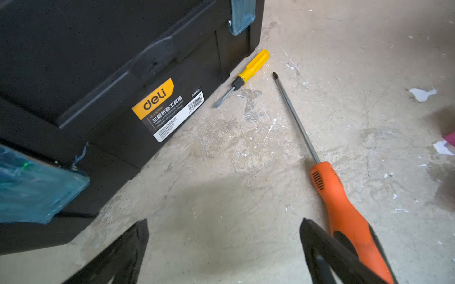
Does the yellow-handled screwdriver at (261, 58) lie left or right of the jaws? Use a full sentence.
In the photo, the yellow-handled screwdriver at (261, 58) is found to the right of the gripper.

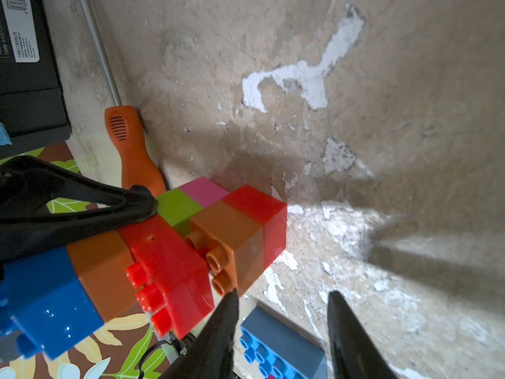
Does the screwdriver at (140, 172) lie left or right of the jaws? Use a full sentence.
In the photo, the screwdriver at (140, 172) is found to the left of the gripper.

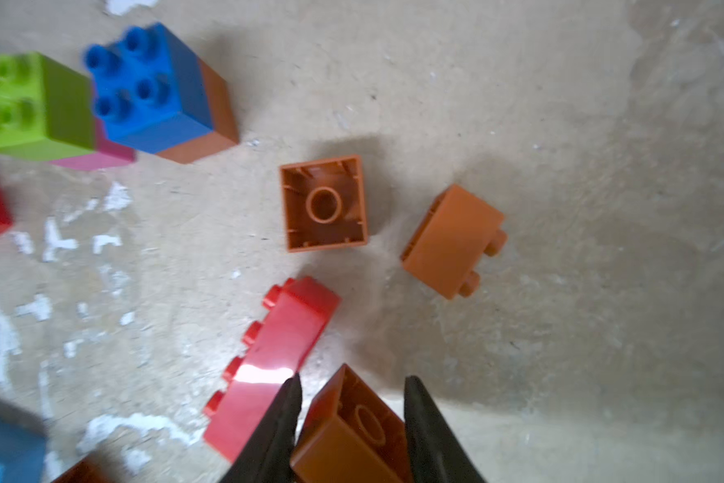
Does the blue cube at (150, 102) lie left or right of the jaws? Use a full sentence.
In the photo, the blue cube at (150, 102) is found to the left of the gripper.

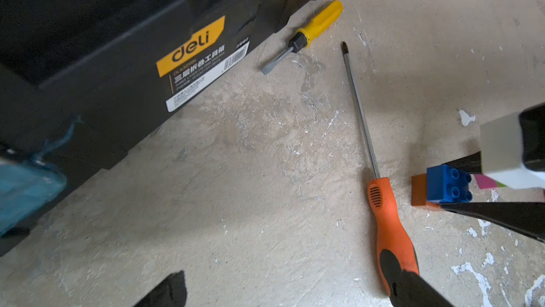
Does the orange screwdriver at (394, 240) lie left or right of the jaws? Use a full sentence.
In the photo, the orange screwdriver at (394, 240) is found to the right of the gripper.

